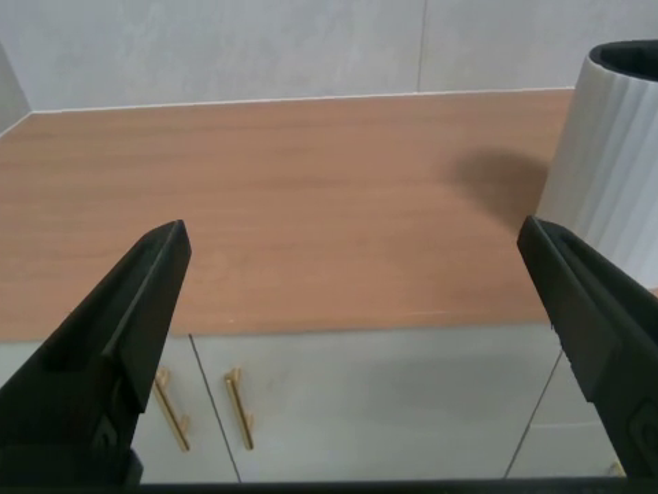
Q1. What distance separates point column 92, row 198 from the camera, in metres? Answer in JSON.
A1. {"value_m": 0.626}

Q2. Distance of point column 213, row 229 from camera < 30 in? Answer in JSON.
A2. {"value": true}

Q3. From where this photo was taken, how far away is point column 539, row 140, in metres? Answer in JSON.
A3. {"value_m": 0.725}

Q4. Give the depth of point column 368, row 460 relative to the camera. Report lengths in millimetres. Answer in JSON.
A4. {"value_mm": 660}

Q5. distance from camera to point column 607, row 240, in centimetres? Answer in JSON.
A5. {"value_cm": 42.3}

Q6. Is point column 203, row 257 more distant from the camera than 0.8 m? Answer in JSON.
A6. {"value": false}

